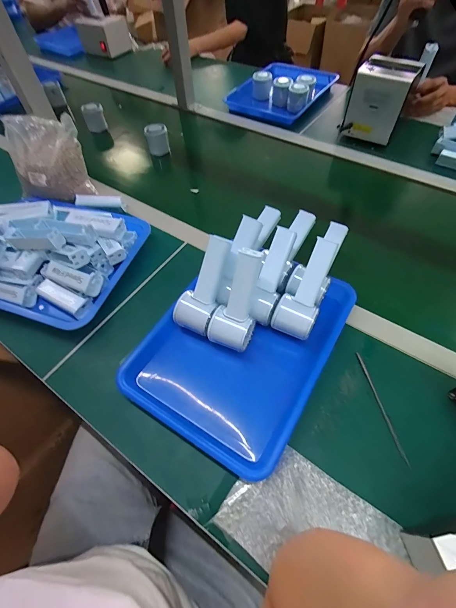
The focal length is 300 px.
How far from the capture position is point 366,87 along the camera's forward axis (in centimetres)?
71.7

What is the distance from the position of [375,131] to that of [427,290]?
41.8 centimetres

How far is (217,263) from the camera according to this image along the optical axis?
457 millimetres

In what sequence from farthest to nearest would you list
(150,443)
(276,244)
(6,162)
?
(6,162) → (276,244) → (150,443)

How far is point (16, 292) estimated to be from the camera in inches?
21.21

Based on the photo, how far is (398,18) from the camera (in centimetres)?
73.0

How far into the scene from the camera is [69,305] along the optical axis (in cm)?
51.4

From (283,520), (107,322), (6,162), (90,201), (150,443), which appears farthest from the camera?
(6,162)

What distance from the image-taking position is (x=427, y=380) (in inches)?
17.46

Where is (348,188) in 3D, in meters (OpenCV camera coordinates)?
(0.405, -0.388, 1.018)

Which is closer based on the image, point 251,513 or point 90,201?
point 251,513

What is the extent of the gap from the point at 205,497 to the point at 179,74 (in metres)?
1.000

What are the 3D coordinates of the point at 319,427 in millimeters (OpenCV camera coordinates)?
(124, 168, 412)

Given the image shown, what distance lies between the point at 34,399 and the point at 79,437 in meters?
0.117

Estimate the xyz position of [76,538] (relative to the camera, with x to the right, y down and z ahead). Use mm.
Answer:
(-235, 365, 471)

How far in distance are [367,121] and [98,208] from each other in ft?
2.249

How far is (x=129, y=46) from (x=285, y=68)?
2.211 ft

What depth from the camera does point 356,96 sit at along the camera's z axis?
736mm

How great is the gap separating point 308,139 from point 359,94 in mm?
168

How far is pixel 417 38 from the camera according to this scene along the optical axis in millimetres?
983

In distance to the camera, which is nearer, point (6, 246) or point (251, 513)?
point (251, 513)

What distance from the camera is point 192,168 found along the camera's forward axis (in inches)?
39.95

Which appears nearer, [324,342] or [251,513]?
[251,513]
